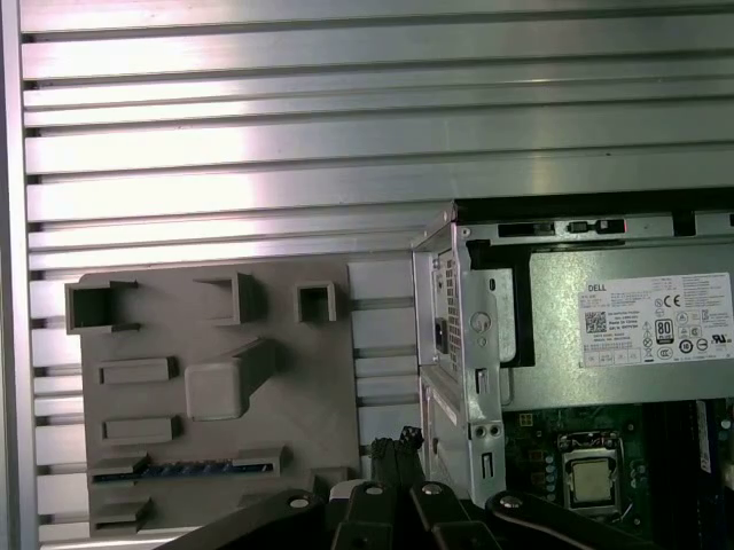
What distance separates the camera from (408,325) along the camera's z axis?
0.376 meters

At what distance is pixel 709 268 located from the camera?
22.1 centimetres

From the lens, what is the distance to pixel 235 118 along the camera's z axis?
378 millimetres

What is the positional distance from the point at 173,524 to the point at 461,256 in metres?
0.324

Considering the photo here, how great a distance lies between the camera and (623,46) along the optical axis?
1.270ft

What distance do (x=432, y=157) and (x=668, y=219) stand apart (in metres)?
0.204

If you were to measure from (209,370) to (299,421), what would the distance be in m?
0.155

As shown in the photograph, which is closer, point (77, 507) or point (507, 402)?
point (507, 402)

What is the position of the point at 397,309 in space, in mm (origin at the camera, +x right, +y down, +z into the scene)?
(25, 25, 375)

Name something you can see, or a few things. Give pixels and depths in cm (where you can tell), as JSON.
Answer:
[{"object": "tray", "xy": [298, 402], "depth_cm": 36.6}, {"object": "case", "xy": [459, 344]}, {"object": "memory stick", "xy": [184, 468], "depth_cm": 35.1}]

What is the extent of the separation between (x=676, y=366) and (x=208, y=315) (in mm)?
316

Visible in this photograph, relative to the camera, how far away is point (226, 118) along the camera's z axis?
378 millimetres

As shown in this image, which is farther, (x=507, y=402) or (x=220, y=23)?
(x=220, y=23)

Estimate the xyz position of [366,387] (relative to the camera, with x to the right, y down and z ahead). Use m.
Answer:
(-0.001, 0.089, 0.373)

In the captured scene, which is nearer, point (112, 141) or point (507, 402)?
point (507, 402)

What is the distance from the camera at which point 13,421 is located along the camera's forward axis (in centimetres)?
36.7

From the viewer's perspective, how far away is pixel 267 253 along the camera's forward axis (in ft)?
1.230

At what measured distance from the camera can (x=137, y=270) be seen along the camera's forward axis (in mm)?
367
